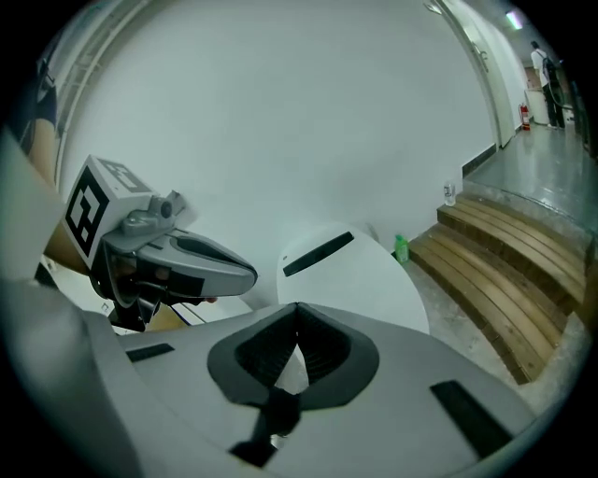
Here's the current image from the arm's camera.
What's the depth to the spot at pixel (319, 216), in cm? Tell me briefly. The depth of the spot at pixel (319, 216) is 69 cm.
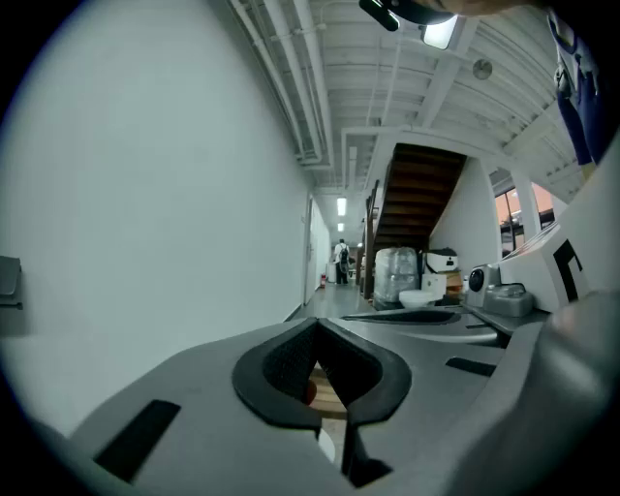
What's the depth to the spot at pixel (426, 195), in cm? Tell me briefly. The depth of the spot at pixel (426, 195) is 211 cm.
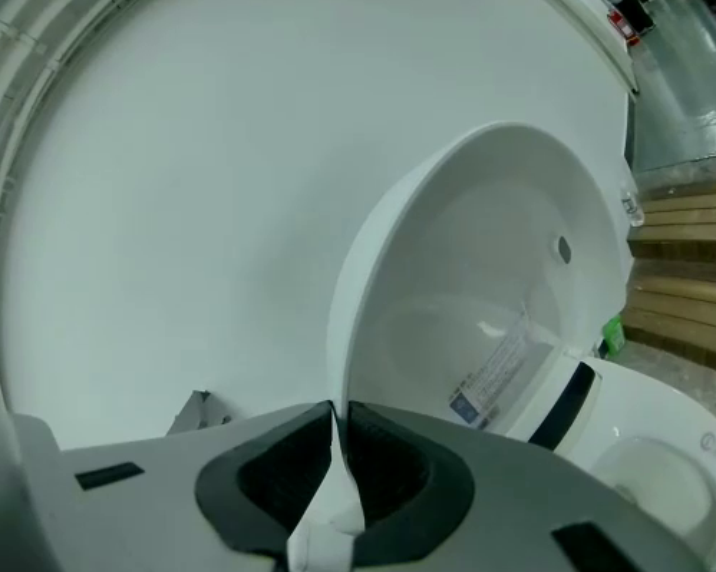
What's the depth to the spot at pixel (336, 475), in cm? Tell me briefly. The depth of the spot at pixel (336, 475) is 47 cm.
